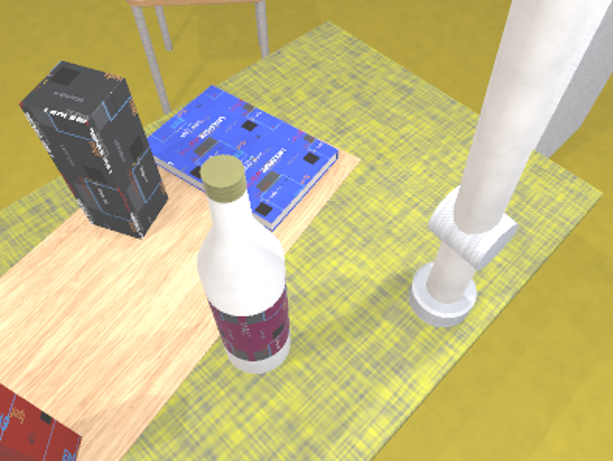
<question>In this picture, how far from the camera is the book located at (249, 137)?</question>
<answer>approximately 30.5 inches</answer>
<question>What is the direct line distance between the bottle located at (243, 273) and the point at (22, 415)?</question>
<answer>approximately 8.6 inches</answer>
<question>Compare the depth of the bottle located at (243, 273) and the point at (294, 195); which is closer to the camera?</question>
<answer>the bottle located at (243, 273)</answer>
<question>Report the point-to-point distance between the point at (91, 148) and the book located at (249, 137).</question>
<answer>approximately 10.2 inches</answer>
<question>How distant is the point at (294, 195) from the point at (240, 278)?</question>
<answer>approximately 11.8 inches</answer>
<question>depth of the point at (22, 415)</question>
<answer>approximately 17.4 inches</answer>
<question>Can you see whether the point at (21, 444) or the point at (70, 330) is farther from the camera?</question>
<answer>the point at (70, 330)</answer>
<question>Out of the point at (91, 148) and the point at (559, 362), which is closer in?</question>
<answer>the point at (91, 148)</answer>
